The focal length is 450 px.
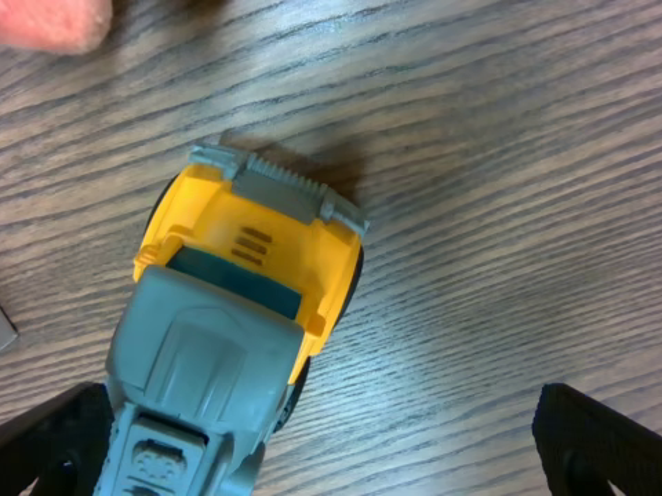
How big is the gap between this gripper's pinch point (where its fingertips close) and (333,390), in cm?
8.7

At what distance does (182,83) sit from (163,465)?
111 mm

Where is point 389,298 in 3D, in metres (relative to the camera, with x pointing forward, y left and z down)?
(0.164, -0.021, 0.018)

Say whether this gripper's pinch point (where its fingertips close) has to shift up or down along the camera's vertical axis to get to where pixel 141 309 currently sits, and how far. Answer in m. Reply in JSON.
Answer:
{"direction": "up", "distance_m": 0.021}

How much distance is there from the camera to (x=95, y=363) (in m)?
0.18

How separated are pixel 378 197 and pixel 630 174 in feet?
0.27

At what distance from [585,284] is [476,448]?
0.263 ft

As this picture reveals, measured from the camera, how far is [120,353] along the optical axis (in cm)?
9.7

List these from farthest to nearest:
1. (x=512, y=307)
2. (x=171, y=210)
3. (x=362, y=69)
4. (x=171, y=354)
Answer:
1. (x=512, y=307)
2. (x=362, y=69)
3. (x=171, y=210)
4. (x=171, y=354)

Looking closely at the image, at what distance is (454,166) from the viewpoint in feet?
0.48

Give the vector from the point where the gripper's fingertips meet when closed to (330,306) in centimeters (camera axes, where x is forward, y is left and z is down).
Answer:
(2.4, -0.3, -1.9)

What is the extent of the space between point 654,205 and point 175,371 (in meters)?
0.16

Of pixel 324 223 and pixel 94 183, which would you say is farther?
pixel 94 183

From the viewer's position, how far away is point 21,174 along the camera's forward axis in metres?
0.15

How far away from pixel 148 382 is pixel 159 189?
0.256ft

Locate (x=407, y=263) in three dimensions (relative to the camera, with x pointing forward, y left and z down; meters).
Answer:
(0.160, -0.027, 0.006)

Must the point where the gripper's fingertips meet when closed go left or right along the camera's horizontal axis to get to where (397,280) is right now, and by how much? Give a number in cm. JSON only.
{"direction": "right", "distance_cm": 2.7}

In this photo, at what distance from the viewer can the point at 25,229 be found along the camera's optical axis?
160 mm

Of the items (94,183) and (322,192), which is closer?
(322,192)

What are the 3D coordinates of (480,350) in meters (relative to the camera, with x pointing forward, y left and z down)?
(0.170, -0.056, 0.039)

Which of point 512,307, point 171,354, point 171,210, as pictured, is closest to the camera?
point 171,354

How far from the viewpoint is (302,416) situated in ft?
0.60

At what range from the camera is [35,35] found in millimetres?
61

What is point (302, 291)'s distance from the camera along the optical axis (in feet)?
0.37

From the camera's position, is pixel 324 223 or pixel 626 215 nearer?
pixel 324 223

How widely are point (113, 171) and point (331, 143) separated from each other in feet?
0.25

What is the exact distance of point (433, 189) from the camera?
15.0 cm
